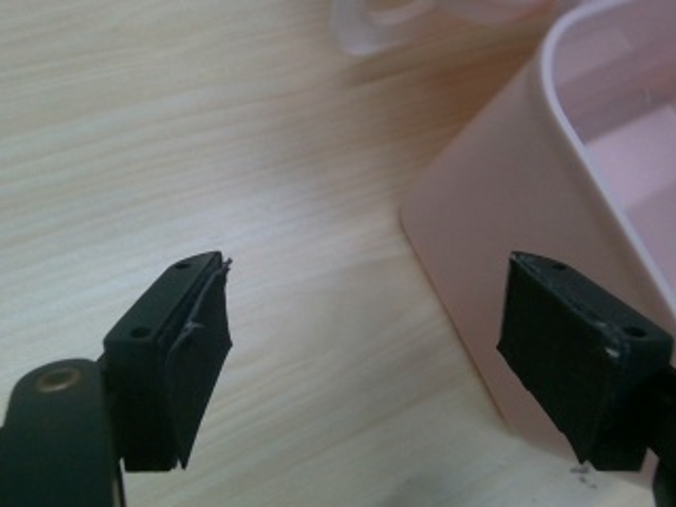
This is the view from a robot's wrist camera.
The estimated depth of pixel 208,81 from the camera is 234 mm.
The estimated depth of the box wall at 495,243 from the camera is 168 mm.
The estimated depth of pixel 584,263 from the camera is 131 mm.
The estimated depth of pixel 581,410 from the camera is 76 mm.
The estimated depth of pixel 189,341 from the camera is 77 mm.
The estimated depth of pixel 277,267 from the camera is 222 mm.
